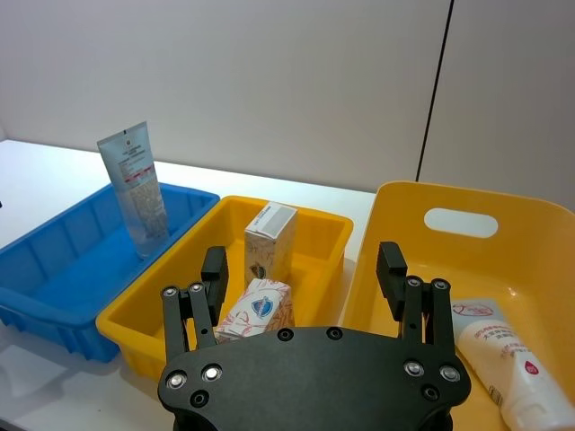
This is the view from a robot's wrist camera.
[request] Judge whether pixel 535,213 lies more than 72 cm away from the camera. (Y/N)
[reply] N.
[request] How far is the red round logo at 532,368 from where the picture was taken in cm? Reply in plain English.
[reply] I'd say 28.4 cm.
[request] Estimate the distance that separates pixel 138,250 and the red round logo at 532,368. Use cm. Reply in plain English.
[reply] The distance is about 43.5 cm.
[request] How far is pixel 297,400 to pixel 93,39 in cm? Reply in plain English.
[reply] They're about 73.1 cm apart.
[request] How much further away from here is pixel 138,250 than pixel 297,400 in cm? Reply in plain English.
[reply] Close to 35.6 cm.
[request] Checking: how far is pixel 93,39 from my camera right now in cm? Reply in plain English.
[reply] That's 62.5 cm.
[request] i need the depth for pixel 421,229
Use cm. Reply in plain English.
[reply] Estimated at 44.0 cm.
